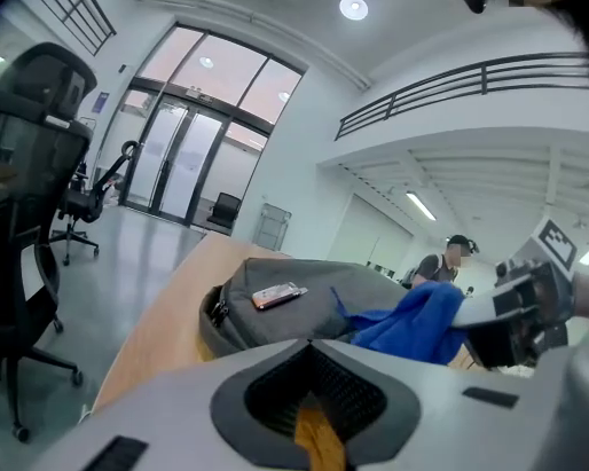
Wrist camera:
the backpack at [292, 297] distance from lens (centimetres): 24.1
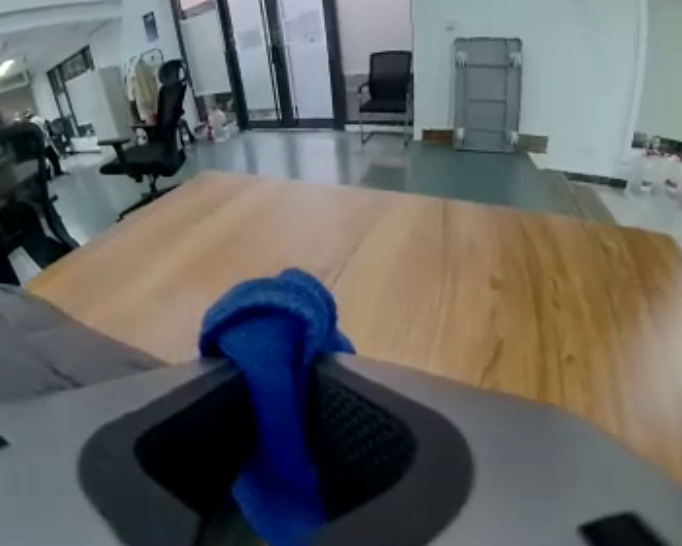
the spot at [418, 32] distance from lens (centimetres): 235.2
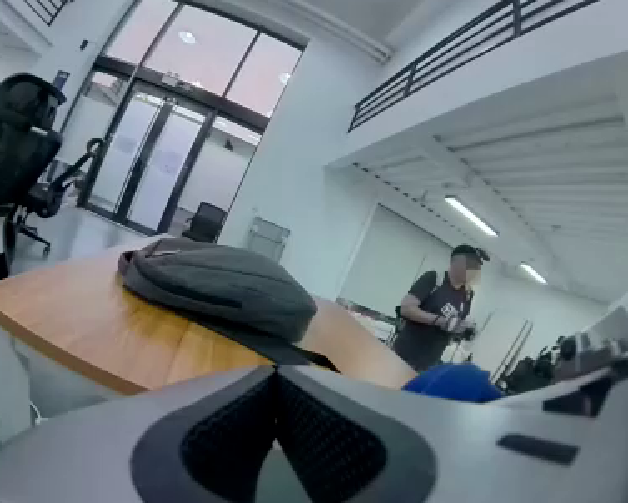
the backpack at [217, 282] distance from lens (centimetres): 47.0
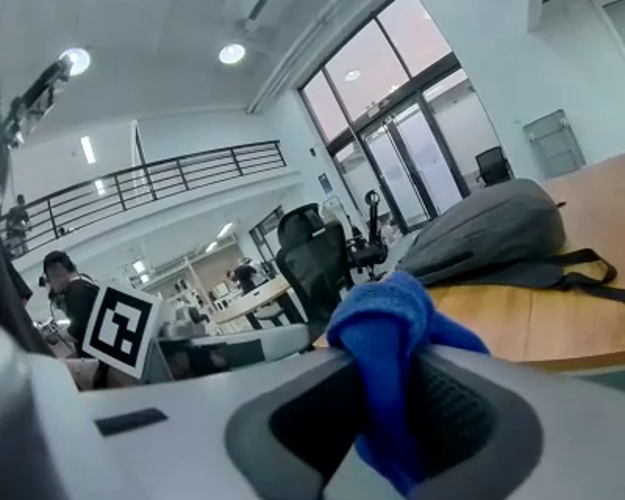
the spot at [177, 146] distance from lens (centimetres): 497.9
